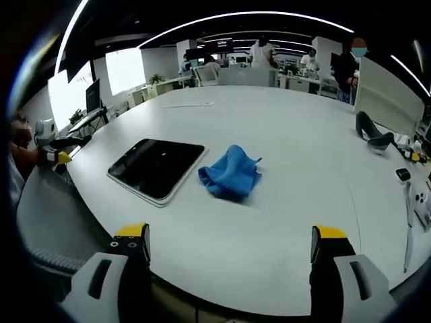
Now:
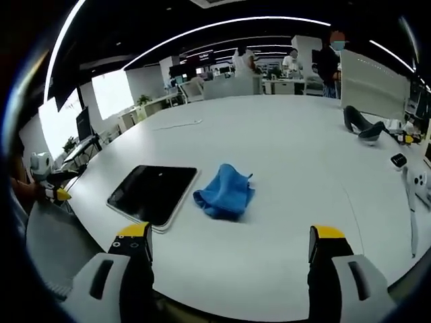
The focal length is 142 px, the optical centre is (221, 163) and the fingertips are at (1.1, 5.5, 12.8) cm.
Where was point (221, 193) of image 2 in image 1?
[227, 173]
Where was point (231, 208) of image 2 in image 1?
[236, 189]
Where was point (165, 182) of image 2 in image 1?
[170, 156]
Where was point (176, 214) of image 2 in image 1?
[178, 189]
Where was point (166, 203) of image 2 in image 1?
[169, 177]
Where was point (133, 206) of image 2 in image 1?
[134, 178]
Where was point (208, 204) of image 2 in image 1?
[213, 181]
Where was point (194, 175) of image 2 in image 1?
[201, 152]
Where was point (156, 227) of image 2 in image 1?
[155, 200]
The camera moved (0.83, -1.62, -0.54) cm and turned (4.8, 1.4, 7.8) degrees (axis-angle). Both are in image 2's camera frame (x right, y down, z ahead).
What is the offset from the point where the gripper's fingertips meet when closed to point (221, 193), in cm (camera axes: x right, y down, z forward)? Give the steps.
Match in image 1: (227, 173)
Lens distortion: small
Corrected for the turn = (227, 173) rotated by (-4.8, -1.4, -7.8) degrees = (226, 184)
Shift in y = 184 − 193 = -9 px, too small to triangulate
Depth ≈ 20.7 cm
Right of the camera ≈ -0.1 cm
Down from the camera ≈ 4.5 cm
From the fingertips = (right, down, depth) − fingertips = (-0.1, 4.5, 20.7) − (1.1, 5.5, 12.8) = (-1.2, -1.0, 7.9) cm
Would closing now pinch that exact spot? no
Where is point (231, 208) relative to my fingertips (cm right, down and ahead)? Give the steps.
Match in image 1: (236, 189)
Lens distortion: small
Corrected for the turn = (236, 189) rotated by (-4.8, -1.4, -7.8) degrees = (237, 199)
Shift in y = 199 − 208 = -9 px, too small to triangulate
Depth ≈ 19.1 cm
Right of the camera ≈ 1.3 cm
Down from the camera ≈ 6.4 cm
From the fingertips = (right, down, depth) − fingertips = (1.3, 6.4, 19.1) − (1.1, 5.5, 12.8) = (0.2, 0.9, 6.3) cm
Would closing now pinch that exact spot? no
